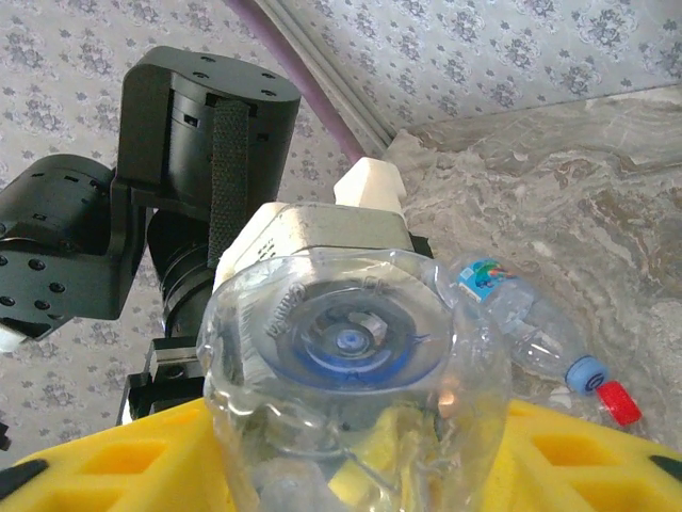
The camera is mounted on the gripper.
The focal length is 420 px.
How far away from the viewer does point (568, 227) sit? Measure in metres. Format: JSON
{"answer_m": 0.485}
How far away from the viewer does point (147, 201) sit? Measure in metres. Format: JSON
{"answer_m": 0.181}
How far away from the viewer does point (372, 225) sit? Measure in metres. Format: JSON
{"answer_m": 0.110}
